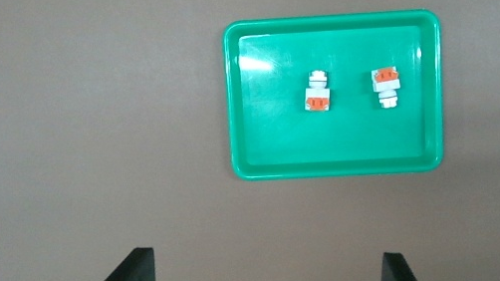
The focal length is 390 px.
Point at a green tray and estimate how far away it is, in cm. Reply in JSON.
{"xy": [280, 140], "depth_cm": 63.8}
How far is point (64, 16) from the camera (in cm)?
62.5
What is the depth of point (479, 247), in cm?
65.0
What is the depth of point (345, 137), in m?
0.635
